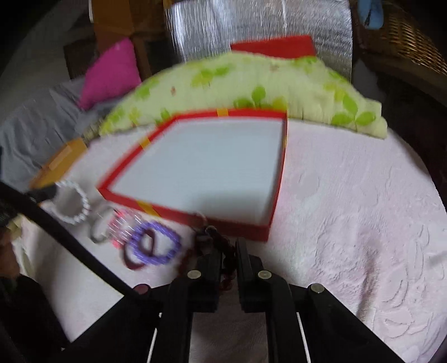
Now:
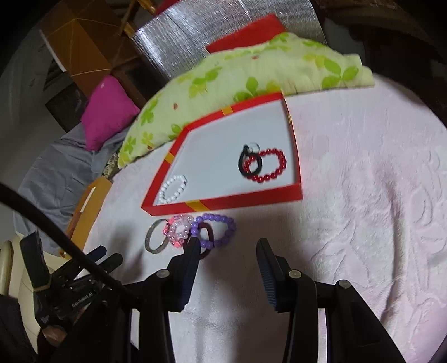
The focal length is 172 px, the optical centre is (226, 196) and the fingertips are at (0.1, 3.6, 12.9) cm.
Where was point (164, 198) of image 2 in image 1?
[122, 185]
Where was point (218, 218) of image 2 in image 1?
[165, 232]
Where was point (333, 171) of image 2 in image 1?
[314, 219]
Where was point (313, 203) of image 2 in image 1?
[276, 252]
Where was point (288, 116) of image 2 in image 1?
[284, 141]
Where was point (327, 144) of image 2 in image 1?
[316, 185]
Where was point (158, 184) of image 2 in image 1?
[120, 168]
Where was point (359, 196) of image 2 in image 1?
[333, 258]
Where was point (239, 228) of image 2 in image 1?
[183, 252]
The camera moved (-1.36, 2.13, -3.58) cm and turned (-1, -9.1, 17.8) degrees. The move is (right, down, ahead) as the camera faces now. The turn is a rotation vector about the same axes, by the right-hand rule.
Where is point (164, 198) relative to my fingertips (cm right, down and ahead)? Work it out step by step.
In image 1: (122, 185)
Lens distortion: too large to triangulate
Estimated depth: about 32.0 cm
Right of the camera: about -12.2 cm
Down from the camera: about 0.4 cm
Offset = (right, down, depth) - fingertips = (-12.2, 0.4, 32.0) - (0.1, 3.6, 12.9) = (-12.3, -3.2, 19.1) cm
Between the fingers? no
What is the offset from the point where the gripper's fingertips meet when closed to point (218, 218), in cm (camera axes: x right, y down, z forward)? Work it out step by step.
In image 1: (165, 232)
Lens distortion: too large to triangulate
Estimated depth: about 22.3 cm
Right of the camera = (x - centre x) * depth / focal length = (218 - 226) * 22.3 / 172 = -1.0 cm
Down from the camera = (y - centre y) * depth / focal length = (218 - 196) * 22.3 / 172 = 2.9 cm
Offset = (right, down, depth) - fingertips = (-1.0, 2.9, 22.3) - (0.1, 3.6, 12.9) = (-1.1, -0.7, 9.4) cm
Between the fingers? no
